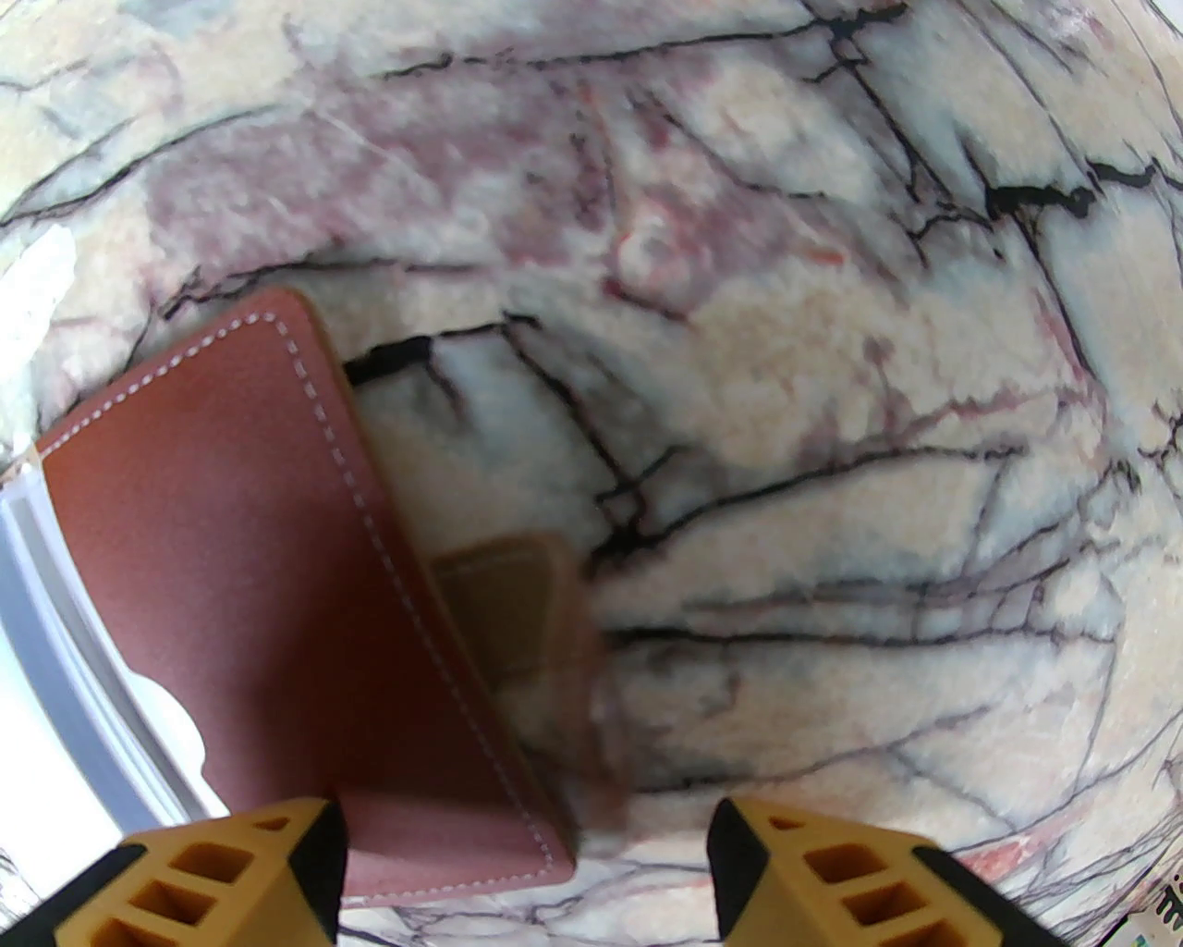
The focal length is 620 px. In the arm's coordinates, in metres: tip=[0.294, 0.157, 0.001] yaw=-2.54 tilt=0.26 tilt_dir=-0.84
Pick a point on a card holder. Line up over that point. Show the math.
Card holder: at (248, 563)
Where the gripper would land: (547, 786)
Gap right in the image ~ -0.043 m
Gap up in the image ~ 0.038 m
Image right, in the arm's axes = (cos(yaw), sin(yaw)) = (cos(-2.54), sin(-2.54)) = (-0.824, -0.566)
Image up, in the arm's axes = (-sin(yaw), cos(yaw)) = (0.566, -0.824)
Move = gap right * image right + gap up * image up = -0.043 * (-0.824, -0.566) + 0.038 * (0.566, -0.824) = (0.057, -0.007) m
New position = tip + move = (0.294, 0.157) + (0.057, -0.007) = (0.351, 0.150) m
Length of the move = sqrt(0.057**2 + (-0.007)**2) = 0.057 m
Lined up already (within 0.02 m)? 0.057 >= 0.02, so no
